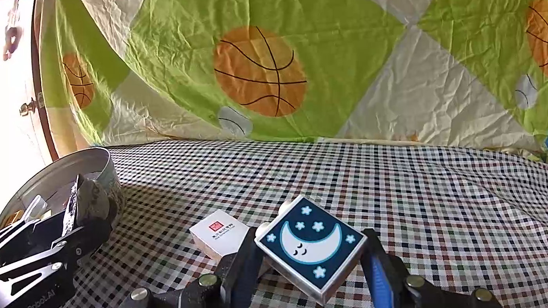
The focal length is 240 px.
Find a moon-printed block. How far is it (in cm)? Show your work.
Location: (314, 249)
Opposite edges: (284, 276), (332, 215)
Size in the image = √((332 − 284)² + (276 − 215)²) = 78 px
Physical size ≈ 3.3 cm
Distance from the camera = focal length × physical size / size in the image = 240 × 3.3 / 78 = 10.2 cm
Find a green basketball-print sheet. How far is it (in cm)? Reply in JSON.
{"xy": [310, 21], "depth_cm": 30.4}
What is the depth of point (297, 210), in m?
0.11
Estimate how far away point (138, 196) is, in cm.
28.2
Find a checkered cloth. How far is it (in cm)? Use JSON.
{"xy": [469, 219], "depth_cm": 23.1}
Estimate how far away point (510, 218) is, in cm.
22.0
